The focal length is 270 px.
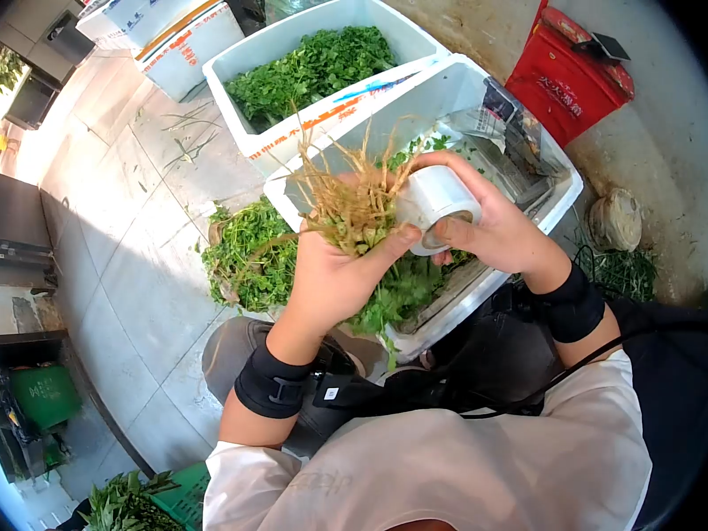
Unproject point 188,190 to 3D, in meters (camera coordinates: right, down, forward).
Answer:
(-0.582, -0.268, 0.808)

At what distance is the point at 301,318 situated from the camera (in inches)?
8.61

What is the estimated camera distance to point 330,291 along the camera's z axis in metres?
0.208

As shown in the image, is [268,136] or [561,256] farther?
[268,136]

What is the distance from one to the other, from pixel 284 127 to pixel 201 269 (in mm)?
554

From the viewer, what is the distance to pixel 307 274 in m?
0.208

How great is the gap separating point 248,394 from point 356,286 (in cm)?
16.6

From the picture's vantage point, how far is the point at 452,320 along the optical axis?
0.458 m

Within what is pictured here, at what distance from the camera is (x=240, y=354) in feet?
0.970

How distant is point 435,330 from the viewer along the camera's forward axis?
46.1cm

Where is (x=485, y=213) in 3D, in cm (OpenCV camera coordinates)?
(10.9, -4.2, 20.4)

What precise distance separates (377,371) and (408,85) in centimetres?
72.0

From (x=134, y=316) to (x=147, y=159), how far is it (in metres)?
0.641

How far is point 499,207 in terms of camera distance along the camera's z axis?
0.646 feet

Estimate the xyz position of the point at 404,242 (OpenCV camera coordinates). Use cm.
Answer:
(3.4, -1.5, 18.1)

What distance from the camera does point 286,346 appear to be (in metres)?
0.226

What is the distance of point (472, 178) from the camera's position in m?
0.201

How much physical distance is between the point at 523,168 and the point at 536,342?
505mm

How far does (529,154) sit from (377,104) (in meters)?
0.389
